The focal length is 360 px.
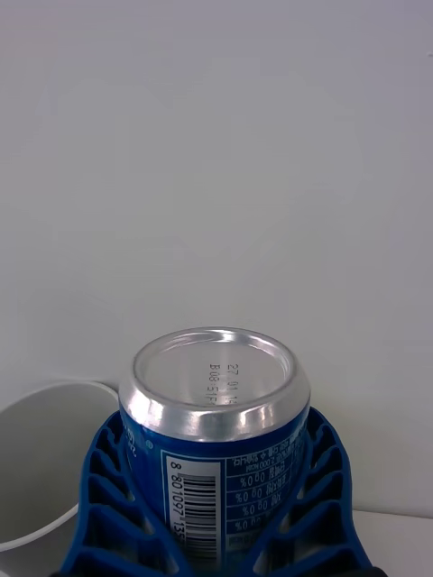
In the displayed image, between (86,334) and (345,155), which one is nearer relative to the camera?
(345,155)

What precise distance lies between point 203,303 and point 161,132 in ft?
0.547

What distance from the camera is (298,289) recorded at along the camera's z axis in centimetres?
33.9

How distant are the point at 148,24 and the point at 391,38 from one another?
6.64 inches

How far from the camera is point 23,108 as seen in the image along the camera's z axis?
12.08 inches

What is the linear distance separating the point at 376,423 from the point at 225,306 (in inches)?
9.13

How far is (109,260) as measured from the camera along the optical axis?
0.363 meters

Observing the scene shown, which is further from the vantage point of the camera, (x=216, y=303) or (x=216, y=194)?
(x=216, y=303)

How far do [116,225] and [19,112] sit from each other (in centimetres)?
12.7

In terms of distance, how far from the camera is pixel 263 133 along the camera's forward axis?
0.910 feet

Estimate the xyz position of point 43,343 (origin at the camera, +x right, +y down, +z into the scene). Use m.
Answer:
(-0.216, 0.067, 0.452)

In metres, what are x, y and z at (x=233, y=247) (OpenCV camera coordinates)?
(0.019, -0.040, 0.329)

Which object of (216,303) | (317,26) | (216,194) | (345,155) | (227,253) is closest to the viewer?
(317,26)

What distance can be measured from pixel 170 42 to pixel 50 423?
18.21 inches

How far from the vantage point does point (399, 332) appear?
0.343 m

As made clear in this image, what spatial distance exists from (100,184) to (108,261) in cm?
7.8

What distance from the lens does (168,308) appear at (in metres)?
0.382

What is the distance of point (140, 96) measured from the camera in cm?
28.3

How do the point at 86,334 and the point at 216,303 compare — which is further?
the point at 86,334

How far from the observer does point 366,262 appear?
1.024ft

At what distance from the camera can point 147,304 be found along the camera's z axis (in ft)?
1.261

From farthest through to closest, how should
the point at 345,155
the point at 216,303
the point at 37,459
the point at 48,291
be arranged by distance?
1. the point at 37,459
2. the point at 48,291
3. the point at 216,303
4. the point at 345,155

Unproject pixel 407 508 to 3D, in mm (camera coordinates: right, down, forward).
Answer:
(268, 299, 483)
